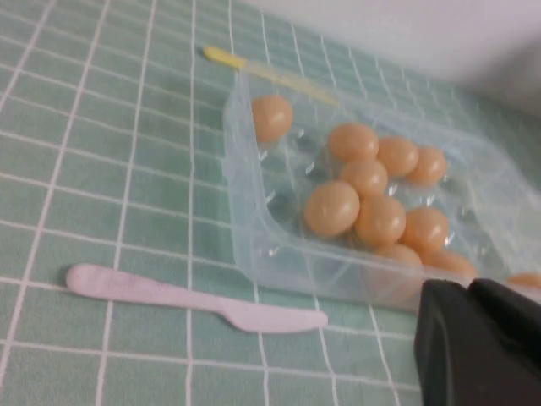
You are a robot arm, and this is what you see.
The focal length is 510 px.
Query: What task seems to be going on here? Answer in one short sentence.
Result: The gripper seems to be putting egg-shaped objects into a bin or taking them out.
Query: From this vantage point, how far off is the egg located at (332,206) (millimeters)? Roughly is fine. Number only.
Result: 396
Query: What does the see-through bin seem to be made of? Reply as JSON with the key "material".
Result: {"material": "plastic"}
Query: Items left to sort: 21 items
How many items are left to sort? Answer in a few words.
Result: 21 items
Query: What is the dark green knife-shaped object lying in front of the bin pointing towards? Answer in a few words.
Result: That object is pink, not dark green.
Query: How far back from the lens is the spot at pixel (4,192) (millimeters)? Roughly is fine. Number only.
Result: 327
